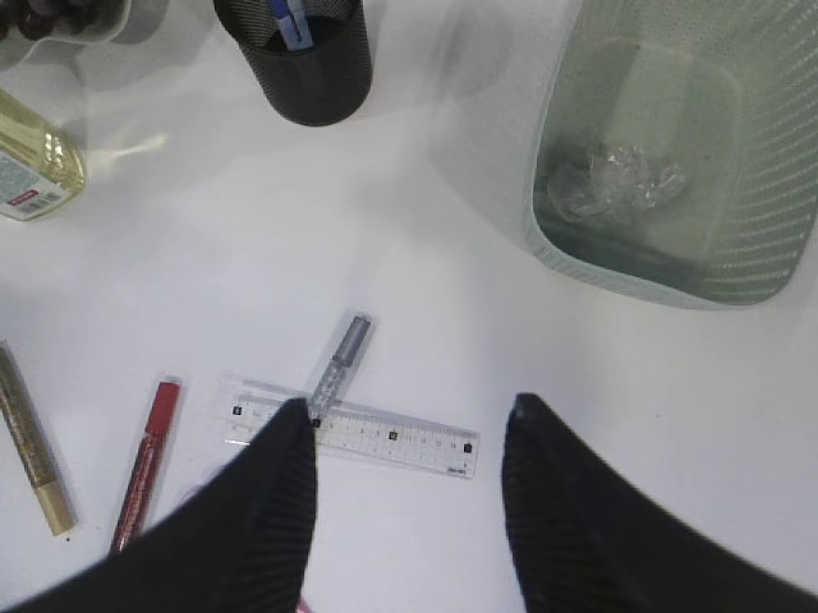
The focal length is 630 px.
how much further does the gripper need to advance to be level with the crumpled plastic sheet located at (x=612, y=176)
(in millimeters) Leave out the unit.
Answer: 294
side-to-side offset of the crumpled plastic sheet located at (x=612, y=176) from fingertips
(in millimeters)
Answer: 139 right
